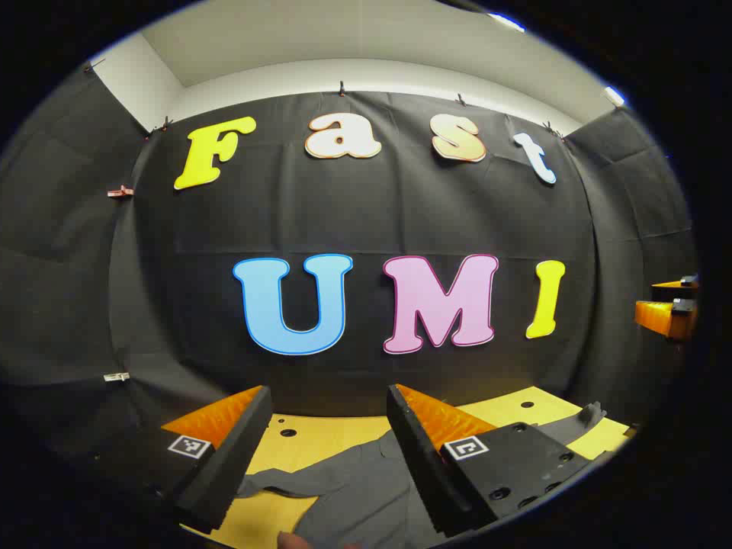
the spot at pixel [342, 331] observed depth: 655 mm
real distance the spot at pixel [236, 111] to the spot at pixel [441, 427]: 1068 mm
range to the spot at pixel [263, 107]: 640 mm
